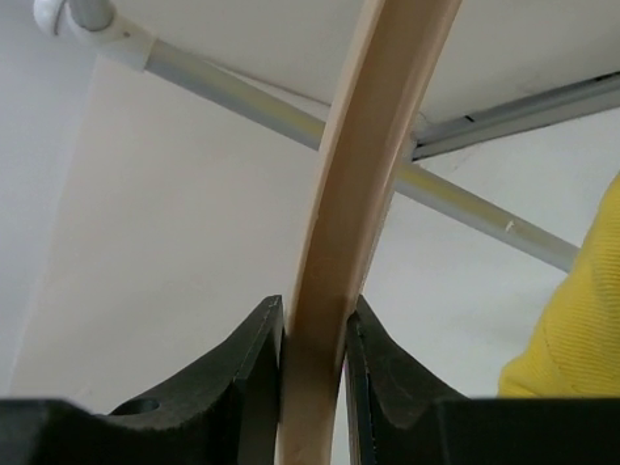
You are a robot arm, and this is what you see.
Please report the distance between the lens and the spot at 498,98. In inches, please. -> Depth: 28.6 inches.
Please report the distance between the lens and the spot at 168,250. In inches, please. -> Depth: 35.8 inches.
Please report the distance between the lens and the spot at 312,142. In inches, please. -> Depth: 13.3 inches.
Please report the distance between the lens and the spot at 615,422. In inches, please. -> Depth: 1.2 inches.
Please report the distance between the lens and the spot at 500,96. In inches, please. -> Depth: 28.3 inches.
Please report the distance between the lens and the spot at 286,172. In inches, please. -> Depth: 37.5 inches.
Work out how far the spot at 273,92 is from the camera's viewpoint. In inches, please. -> Close to 36.9 inches.
